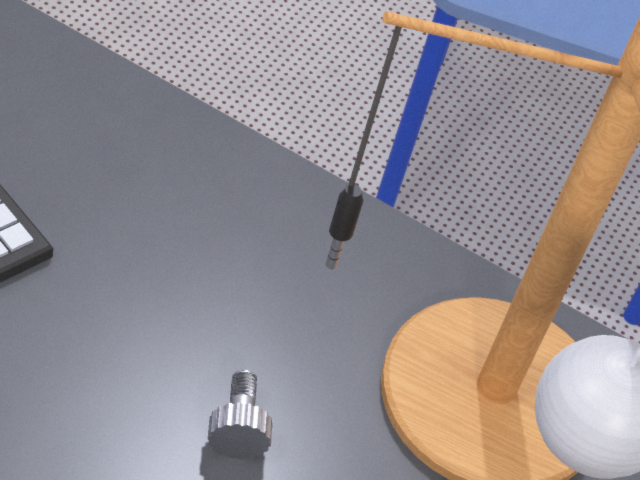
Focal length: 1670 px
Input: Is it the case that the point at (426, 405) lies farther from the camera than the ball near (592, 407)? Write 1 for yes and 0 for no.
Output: 1
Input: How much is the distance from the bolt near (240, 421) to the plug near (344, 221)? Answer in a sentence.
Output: Going straight from the bolt near (240, 421) to the plug near (344, 221) covers 16.8 cm.
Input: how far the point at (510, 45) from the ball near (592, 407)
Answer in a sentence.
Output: From the point at (510, 45) to the ball near (592, 407) it is 18.4 cm.
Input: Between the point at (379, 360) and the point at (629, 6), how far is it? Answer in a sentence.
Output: The distance separating the point at (629, 6) and the point at (379, 360) is roughly 108.0 cm.
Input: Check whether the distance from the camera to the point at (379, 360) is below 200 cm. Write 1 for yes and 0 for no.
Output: 1
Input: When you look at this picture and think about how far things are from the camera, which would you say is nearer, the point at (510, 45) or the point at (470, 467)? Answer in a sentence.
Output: Between the point at (470, 467) and the point at (510, 45), the nearer to the camera turns out to be the point at (510, 45).
